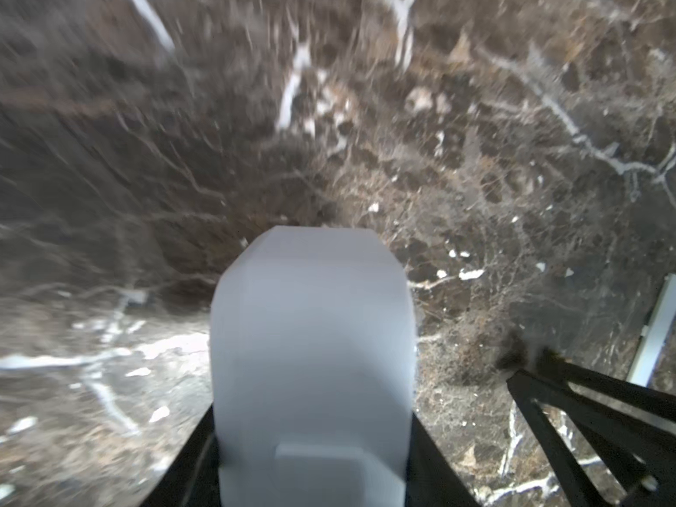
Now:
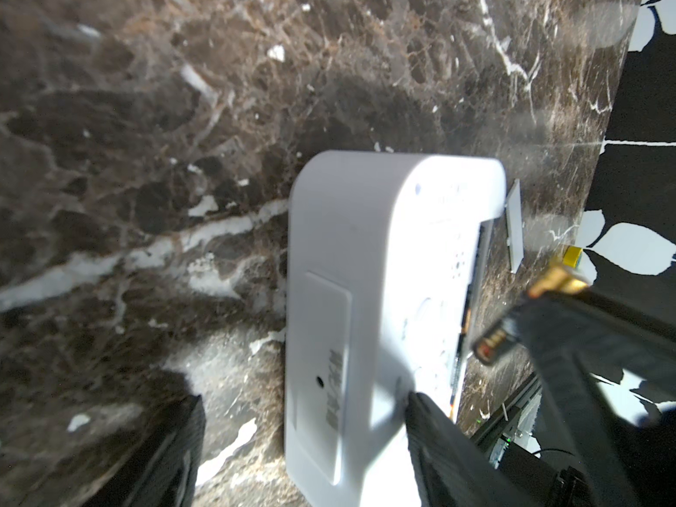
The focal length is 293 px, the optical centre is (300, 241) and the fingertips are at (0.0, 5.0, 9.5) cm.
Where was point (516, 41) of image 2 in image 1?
[628, 143]
